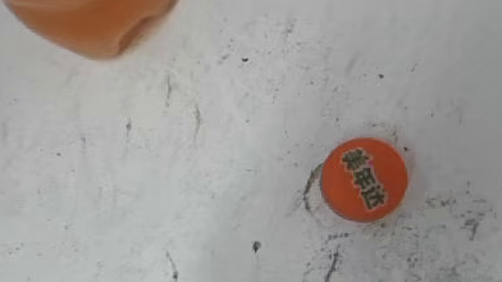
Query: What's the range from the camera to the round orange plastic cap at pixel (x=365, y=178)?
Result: The round orange plastic cap at pixel (x=365, y=178) lies at roughly 0.216 m from the camera.
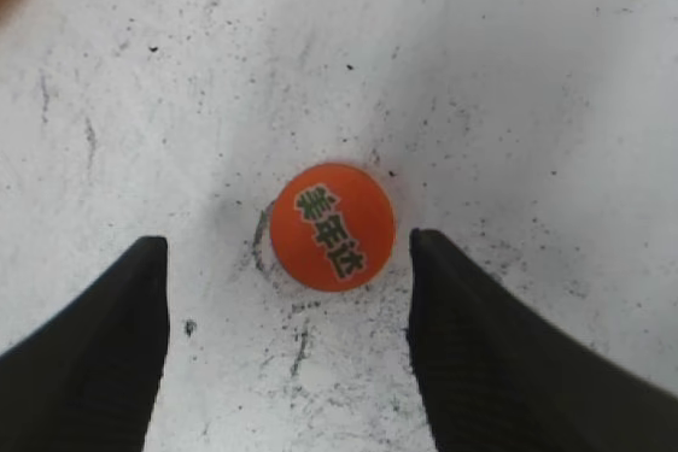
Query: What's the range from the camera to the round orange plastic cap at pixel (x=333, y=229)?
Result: The round orange plastic cap at pixel (x=333, y=229) lies at roughly 0.133 m from the camera.
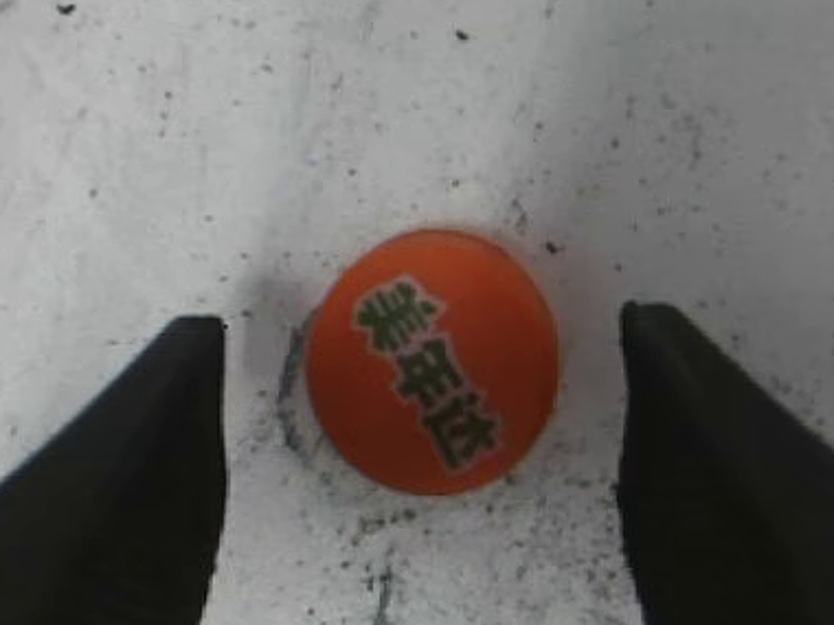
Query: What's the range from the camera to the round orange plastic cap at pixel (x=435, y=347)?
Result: The round orange plastic cap at pixel (x=435, y=347) lies at roughly 0.119 m from the camera.
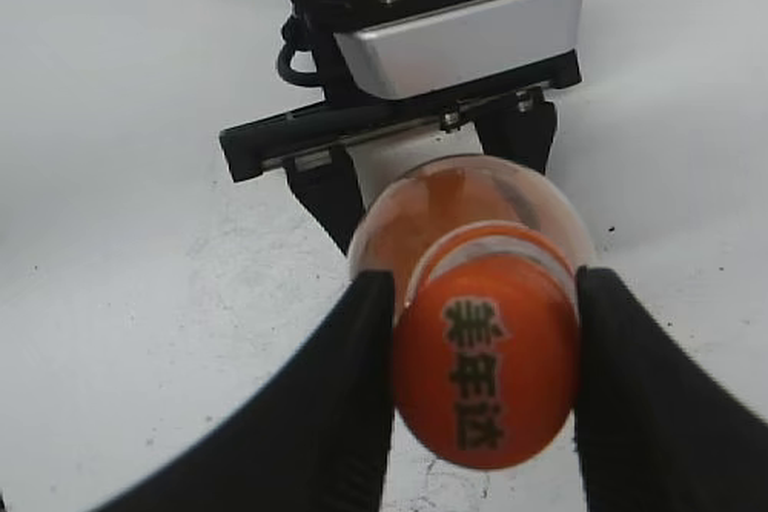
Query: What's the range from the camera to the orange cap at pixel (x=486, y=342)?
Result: The orange cap at pixel (x=486, y=342) lies at roughly 0.103 m from the camera.
